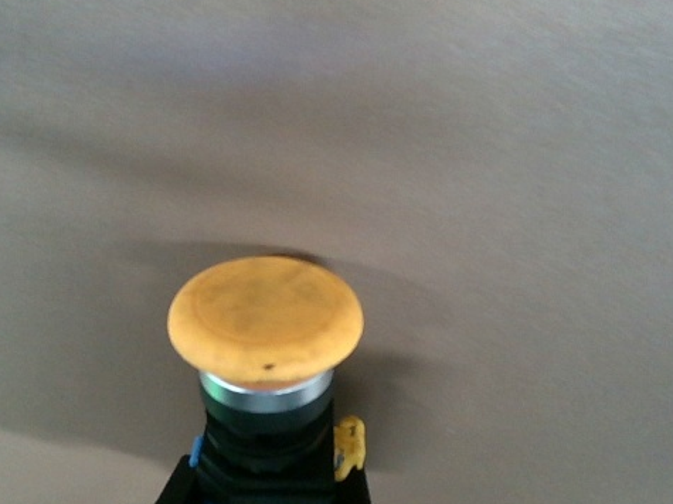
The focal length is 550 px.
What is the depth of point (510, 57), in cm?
9.7
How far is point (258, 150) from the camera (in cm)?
11.1
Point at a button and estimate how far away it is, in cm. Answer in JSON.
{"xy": [267, 380], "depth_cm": 10.0}
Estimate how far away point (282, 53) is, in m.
0.10
